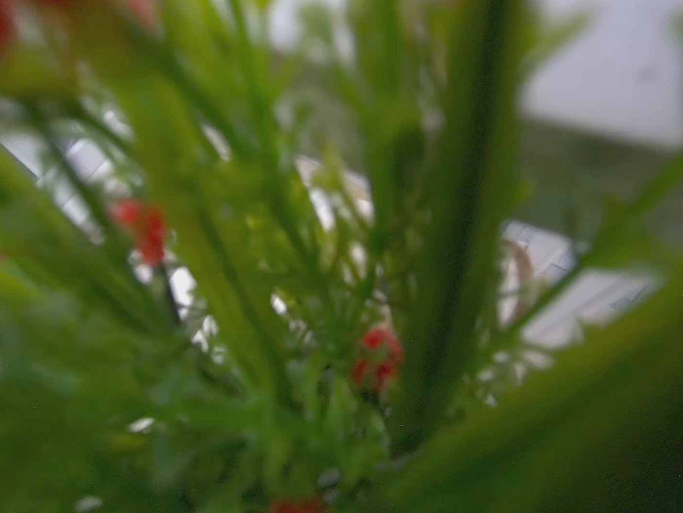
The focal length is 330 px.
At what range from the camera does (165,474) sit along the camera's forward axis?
0.283 feet

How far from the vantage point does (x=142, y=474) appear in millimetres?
98

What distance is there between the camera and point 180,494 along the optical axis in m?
0.09

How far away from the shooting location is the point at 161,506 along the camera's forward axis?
0.251 ft

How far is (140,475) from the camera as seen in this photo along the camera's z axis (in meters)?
0.10

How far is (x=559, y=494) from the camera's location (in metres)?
0.07

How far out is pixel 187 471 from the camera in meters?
0.10
